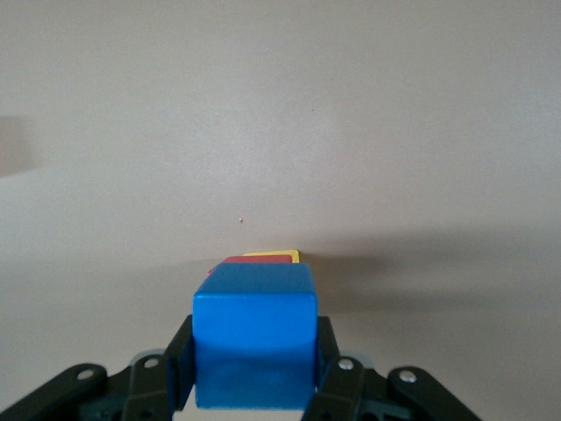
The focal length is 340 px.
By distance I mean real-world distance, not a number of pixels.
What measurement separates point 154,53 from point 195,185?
0.399ft

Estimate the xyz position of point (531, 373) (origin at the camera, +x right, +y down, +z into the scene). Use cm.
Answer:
(20.8, 13.5, 28.2)

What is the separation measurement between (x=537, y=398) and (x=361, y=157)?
250 millimetres

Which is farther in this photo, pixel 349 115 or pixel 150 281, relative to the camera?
pixel 150 281

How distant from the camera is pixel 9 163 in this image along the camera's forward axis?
319mm

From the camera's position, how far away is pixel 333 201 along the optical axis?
0.951 ft

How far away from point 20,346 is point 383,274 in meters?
0.354

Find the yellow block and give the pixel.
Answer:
(295, 257)

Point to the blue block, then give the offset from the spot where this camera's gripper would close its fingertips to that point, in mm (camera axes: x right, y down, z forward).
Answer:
(254, 329), offset (0, -13, -28)

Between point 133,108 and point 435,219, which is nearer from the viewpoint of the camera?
point 435,219

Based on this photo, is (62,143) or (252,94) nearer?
(252,94)

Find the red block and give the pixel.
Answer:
(230, 260)

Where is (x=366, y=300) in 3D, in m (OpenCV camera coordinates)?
(0.072, 0.076, 0.292)

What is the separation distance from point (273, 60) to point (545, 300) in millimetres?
302

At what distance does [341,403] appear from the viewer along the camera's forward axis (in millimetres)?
91

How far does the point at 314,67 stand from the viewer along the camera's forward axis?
0.285 metres

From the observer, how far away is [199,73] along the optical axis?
295mm

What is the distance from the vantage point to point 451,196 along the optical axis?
28.0 cm

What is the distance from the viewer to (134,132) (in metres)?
0.304

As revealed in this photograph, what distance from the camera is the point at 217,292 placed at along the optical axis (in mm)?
137
